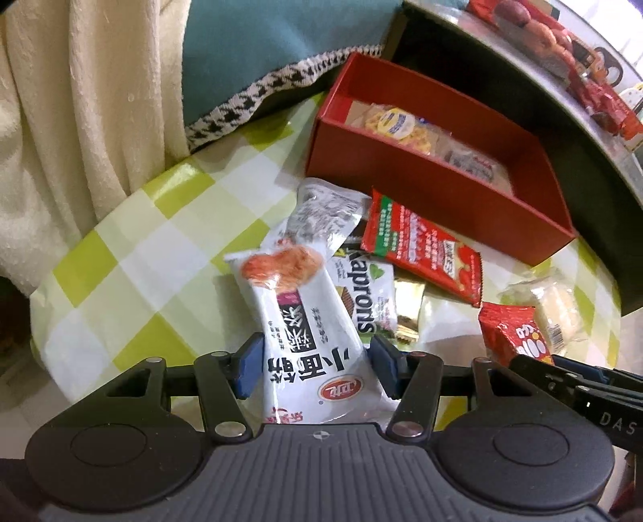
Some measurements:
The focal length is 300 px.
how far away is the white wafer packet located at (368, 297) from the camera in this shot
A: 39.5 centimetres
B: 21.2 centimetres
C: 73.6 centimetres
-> B
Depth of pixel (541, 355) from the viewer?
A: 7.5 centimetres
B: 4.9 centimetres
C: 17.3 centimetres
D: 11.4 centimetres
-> C
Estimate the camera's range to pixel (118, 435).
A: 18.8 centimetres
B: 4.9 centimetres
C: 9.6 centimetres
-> B
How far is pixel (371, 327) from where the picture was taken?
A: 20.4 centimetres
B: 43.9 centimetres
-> A
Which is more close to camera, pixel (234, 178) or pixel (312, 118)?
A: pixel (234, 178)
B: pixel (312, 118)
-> A
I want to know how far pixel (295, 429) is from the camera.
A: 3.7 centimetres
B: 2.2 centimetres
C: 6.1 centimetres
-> C
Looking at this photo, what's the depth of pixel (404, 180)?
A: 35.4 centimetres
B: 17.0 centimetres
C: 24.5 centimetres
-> C
